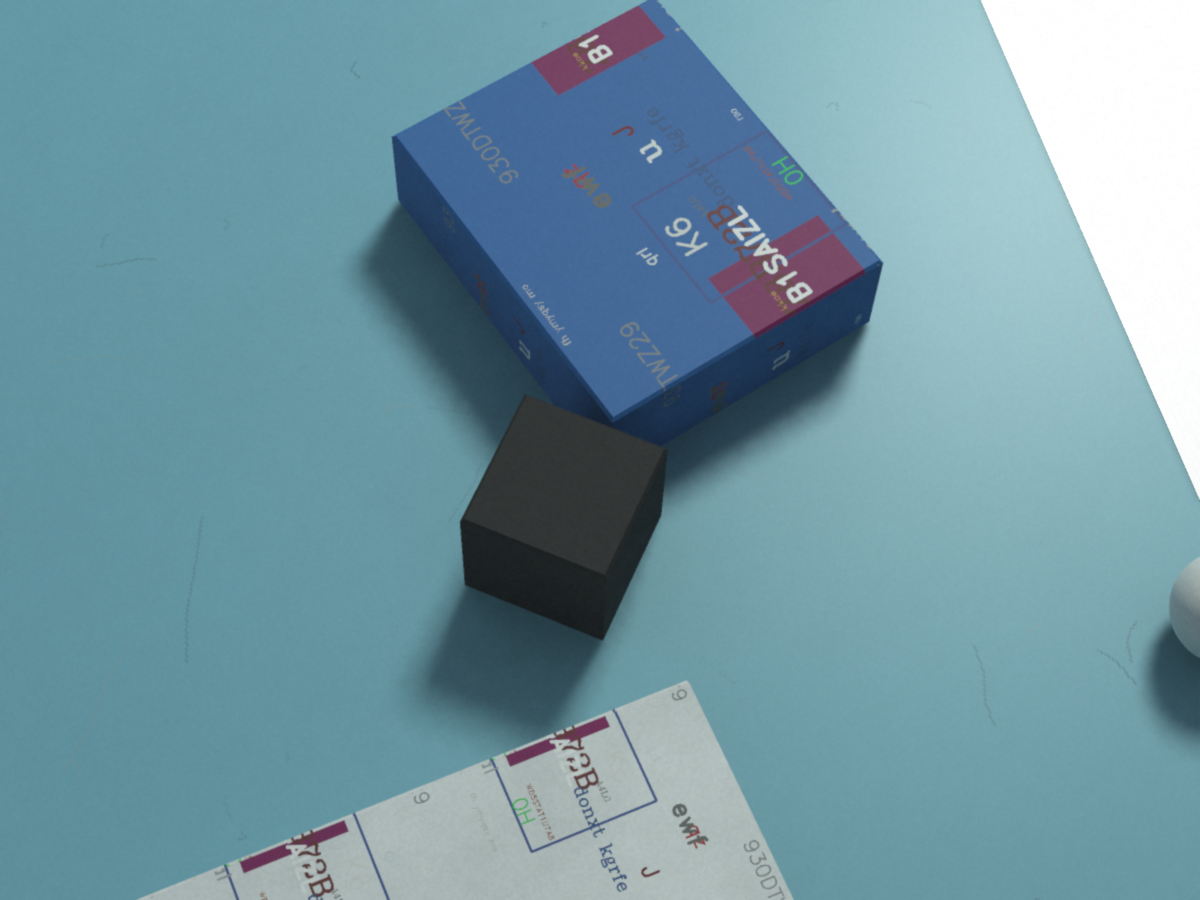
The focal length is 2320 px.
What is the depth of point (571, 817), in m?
0.490
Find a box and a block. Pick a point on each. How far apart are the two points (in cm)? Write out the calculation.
Box: pixel (635, 228), depth: about 53.8 cm
Block: pixel (563, 516), depth: about 49.7 cm
Gap in the image plane: about 6.8 cm
Depth gap = 53.8 - 49.7 = 4.1 cm
Straight-line distance = sqrt(gap in the image plane^2 + depth gap^2) = sqrt(6.8^2 + 4.1^2) = 7.9 cm
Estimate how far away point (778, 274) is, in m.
0.533
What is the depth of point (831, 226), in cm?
54.0
